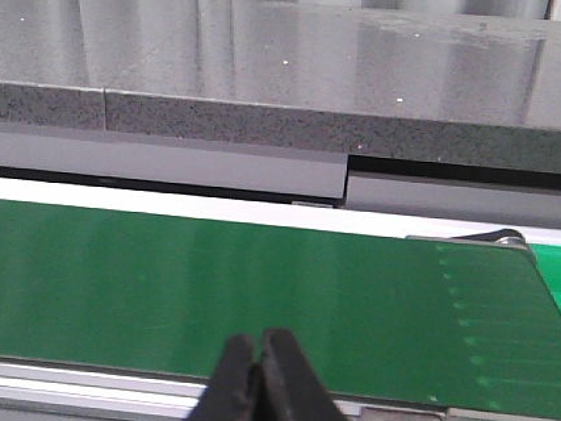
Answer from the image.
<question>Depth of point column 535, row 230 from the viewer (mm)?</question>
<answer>594 millimeters</answer>
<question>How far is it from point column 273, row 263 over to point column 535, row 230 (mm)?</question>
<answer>322 millimeters</answer>
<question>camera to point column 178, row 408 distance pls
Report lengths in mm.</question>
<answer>284 millimeters</answer>
